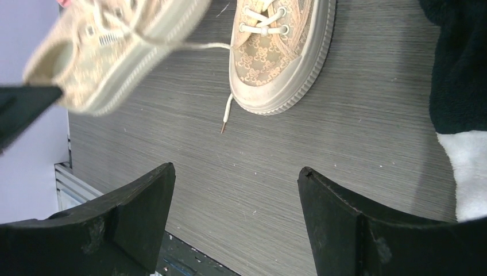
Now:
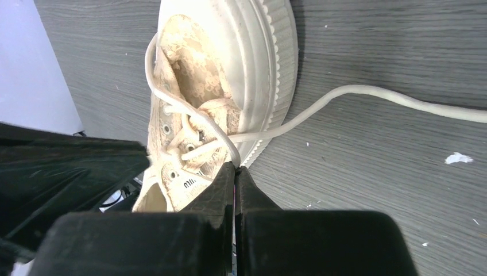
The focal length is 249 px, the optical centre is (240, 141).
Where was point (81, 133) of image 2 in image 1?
[62, 163]
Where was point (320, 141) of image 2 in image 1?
[262, 171]
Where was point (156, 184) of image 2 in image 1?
moved
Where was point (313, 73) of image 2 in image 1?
[260, 137]
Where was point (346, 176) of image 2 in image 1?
[274, 191]
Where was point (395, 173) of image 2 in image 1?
[296, 188]
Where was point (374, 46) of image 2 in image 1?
[285, 128]
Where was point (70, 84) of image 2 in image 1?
[73, 122]
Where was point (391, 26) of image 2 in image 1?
[291, 121]
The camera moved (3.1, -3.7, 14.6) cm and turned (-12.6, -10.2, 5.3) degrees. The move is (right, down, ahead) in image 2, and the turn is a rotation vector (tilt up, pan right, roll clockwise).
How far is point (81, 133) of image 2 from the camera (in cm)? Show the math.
Same point in image 1: (62, 163)
Lens distortion: small
With the camera's turn undone = (62, 163) rotated by (12.6, 10.2, -5.3) degrees = (122, 121)
Disparity in x = 122 − 81 = 41 px
Pixels from centre = 122 − 240 = -118 px
Depth = (focal length × move right − pixels from centre × move ahead) ÷ disparity = (249 × 3.1 − (-118) × 14.6) ÷ 41 = (771.9 − (-1722.8)) ÷ 41 = 2494.7 ÷ 41 = 60.8 cm
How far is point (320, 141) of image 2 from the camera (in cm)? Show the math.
Same point in image 1: (262, 171)
Lens distortion: small
With the camera's turn undone = (262, 171) rotated by (12.6, 10.2, -5.3) degrees = (308, 112)
Disparity in y = 112 − 141 = -29 px
Pixels from centre = 112 − 141 = -29 px
Depth = (focal length × move down − pixels from centre × move ahead) ÷ disparity = (249 × (-3.7) − (-29) × 14.6) ÷ (-29) = (-921.3 − (-423.4)) ÷ (-29) = -497.9 ÷ (-29) = 17.2 cm
